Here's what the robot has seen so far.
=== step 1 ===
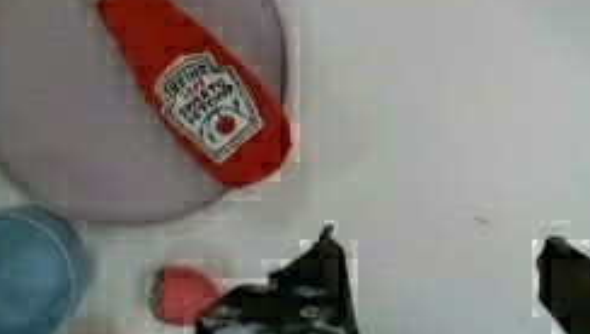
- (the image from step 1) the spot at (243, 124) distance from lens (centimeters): 49.3
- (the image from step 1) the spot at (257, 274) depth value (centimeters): 57.0
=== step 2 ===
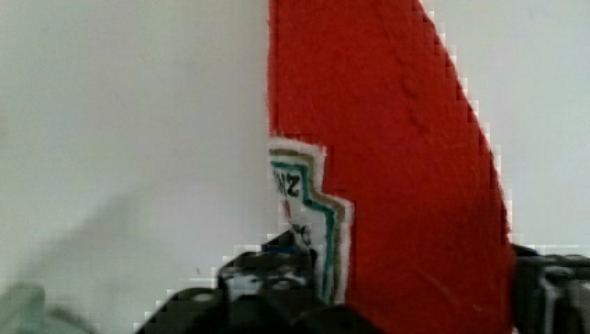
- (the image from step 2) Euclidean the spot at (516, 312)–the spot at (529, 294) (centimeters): 1.0
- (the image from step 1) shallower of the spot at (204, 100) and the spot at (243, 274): spot at (204, 100)
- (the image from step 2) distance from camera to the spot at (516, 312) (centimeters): 12.9
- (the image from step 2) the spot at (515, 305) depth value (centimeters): 13.0
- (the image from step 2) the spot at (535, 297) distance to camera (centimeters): 12.0
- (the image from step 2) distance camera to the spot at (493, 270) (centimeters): 13.3
